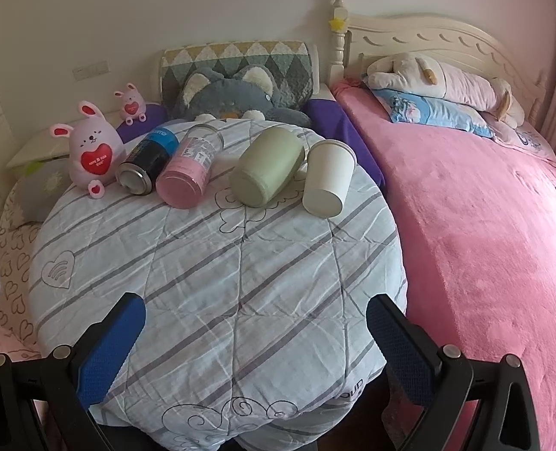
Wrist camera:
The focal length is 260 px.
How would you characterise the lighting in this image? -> The scene is evenly and brightly lit.
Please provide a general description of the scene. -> Several cans and two pink rabbit figures rest on a surface covered with pale striped fabric, with a grey plush toy behind them. To the right is a bed with a pink cover, a blue pillow and a light-coloured plush toy. The dark fingers of a gripper with blue pads are visible in the foreground.
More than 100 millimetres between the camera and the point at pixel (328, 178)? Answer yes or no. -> Yes
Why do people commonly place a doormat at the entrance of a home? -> A doormat lets people wipe dirt and moisture from their shoes before entering.
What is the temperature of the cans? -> The photo cannot show this.
